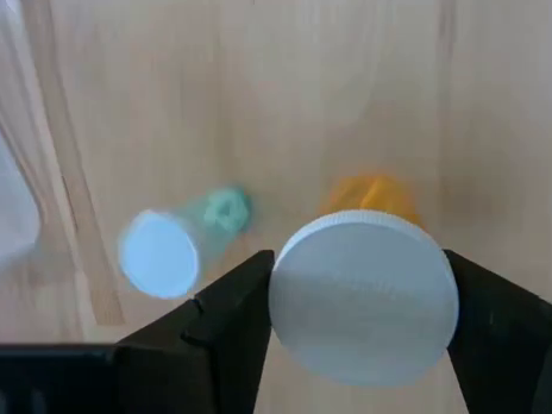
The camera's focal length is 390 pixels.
Question: Should a planner that only sees the right half of the picture be able to grasp the orange-bodied medicine bottle at (364, 298)? Return JSON.
Answer: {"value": "yes"}

Question: If a person described the white cap at (179, 240) as being to the left of the orange-bodied medicine bottle at (364, 298) here, did they make an error? Return JSON.
Answer: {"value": "no"}

